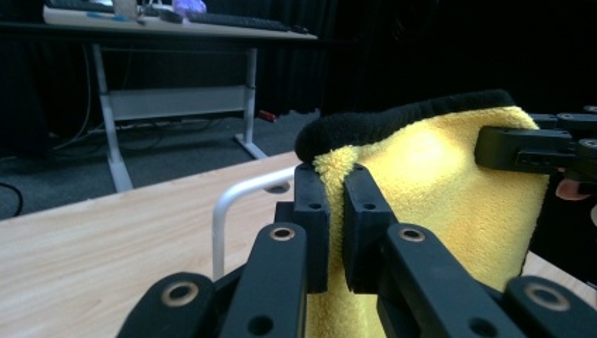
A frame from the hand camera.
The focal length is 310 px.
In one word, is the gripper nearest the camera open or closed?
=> Closed
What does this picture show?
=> A black robotic gripper pinches a yellow cloth with a black edge above a light wooden table, with a desk in the background.
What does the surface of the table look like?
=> Light wood grain
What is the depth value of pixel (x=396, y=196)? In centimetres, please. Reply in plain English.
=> Estimated at 12.0 cm.
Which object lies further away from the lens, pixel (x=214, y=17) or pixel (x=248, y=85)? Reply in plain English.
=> I'd go with pixel (x=248, y=85).
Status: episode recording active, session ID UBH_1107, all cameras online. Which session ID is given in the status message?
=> UBH_1107
